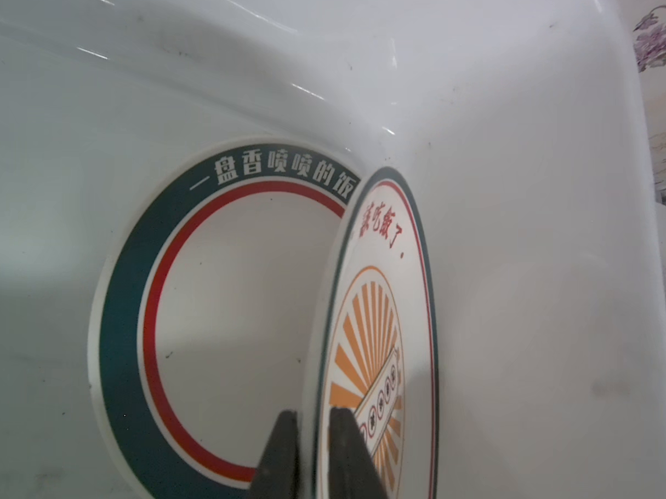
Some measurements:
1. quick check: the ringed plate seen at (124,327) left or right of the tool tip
left
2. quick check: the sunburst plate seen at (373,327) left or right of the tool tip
right
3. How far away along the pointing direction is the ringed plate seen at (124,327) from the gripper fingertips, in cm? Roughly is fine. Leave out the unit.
6
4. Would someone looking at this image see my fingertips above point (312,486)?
yes
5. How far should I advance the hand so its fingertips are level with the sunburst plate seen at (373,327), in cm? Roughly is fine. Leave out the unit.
5
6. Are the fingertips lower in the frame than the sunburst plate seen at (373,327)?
yes
